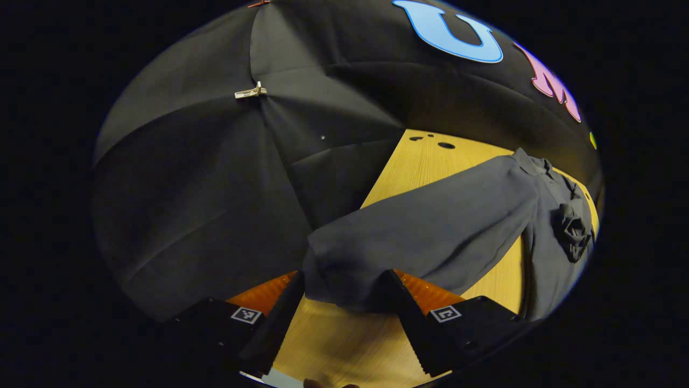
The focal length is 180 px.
Pixel (212, 273) has a depth from the camera of 33.2 centimeters.
Depth comparison of pixel (368, 99) and pixel (303, 212): the farther is pixel (303, 212).
Pixel (289, 92) has a depth from the camera of 41.3 centimeters.
Looking at pixel (251, 184) and pixel (290, 255), the one further back is pixel (290, 255).
In this image, the depth of pixel (275, 224) is roughly 50.4 centimeters.
Pixel (275, 224) and pixel (251, 184) are 16.2 centimeters apart.
